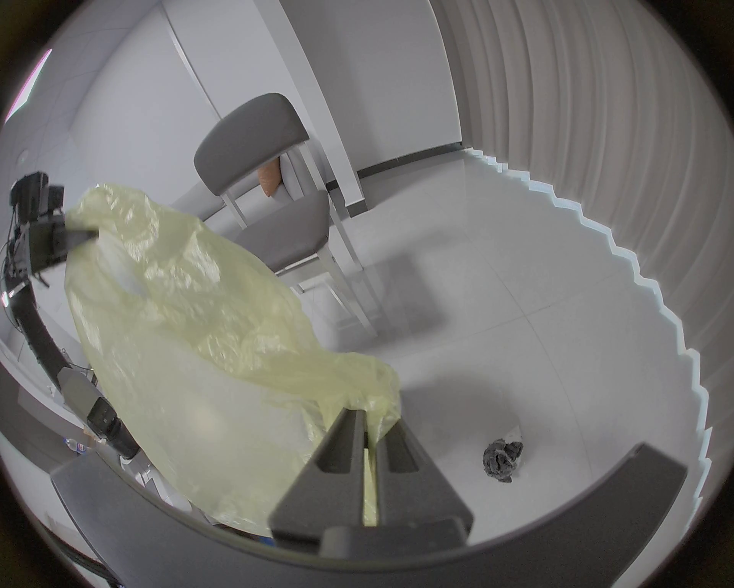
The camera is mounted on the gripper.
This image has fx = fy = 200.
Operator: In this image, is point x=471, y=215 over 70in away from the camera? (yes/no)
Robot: No
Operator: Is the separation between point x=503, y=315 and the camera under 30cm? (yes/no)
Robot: No
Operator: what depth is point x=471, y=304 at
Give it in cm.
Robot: 65.7cm
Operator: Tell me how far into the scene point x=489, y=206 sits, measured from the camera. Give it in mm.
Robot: 959mm
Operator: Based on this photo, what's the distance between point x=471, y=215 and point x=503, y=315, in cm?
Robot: 62.8cm
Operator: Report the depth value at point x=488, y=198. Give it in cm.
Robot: 100.5cm
